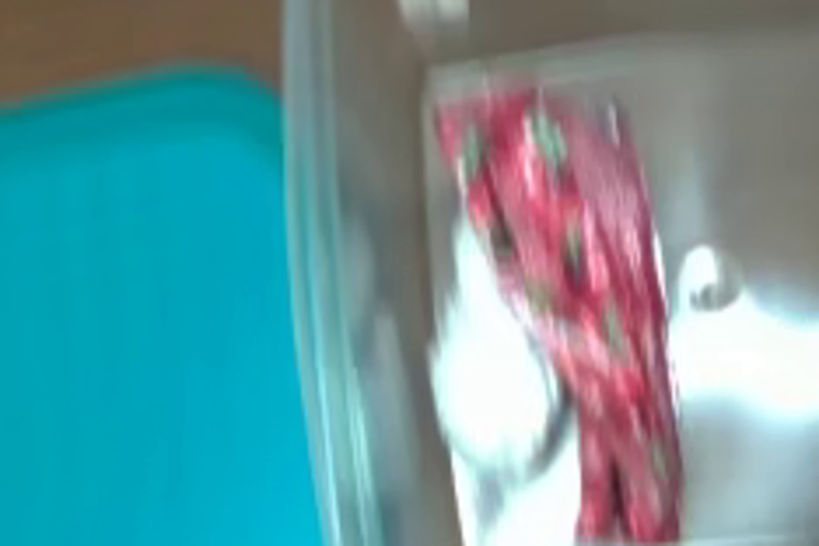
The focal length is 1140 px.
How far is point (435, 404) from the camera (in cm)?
31.5
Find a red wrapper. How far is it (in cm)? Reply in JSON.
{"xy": [544, 155], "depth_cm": 31.2}
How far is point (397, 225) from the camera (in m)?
0.332
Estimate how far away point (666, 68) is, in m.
0.352
